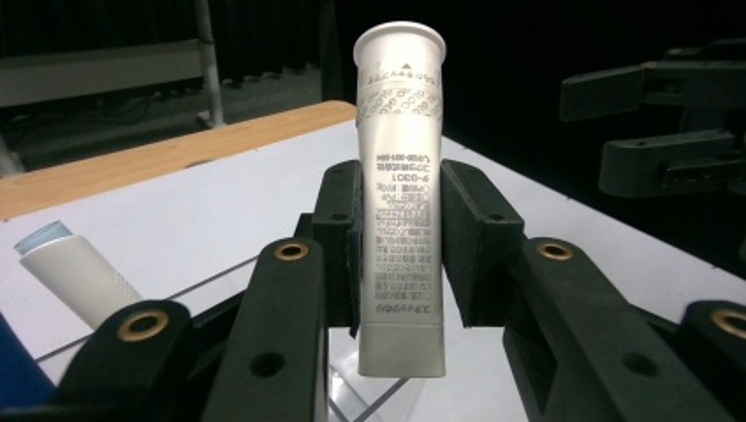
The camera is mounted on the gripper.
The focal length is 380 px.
Passing an item from the spot of the blue cap @ [44, 236] to the spot of the tube @ [400, 176], which image direction does it move: right or left?
Answer: right
If the tube @ [400, 176] were pushed straight away from the blue cap @ [44, 236], which way would it move from the camera's view, left or right?
Answer: right
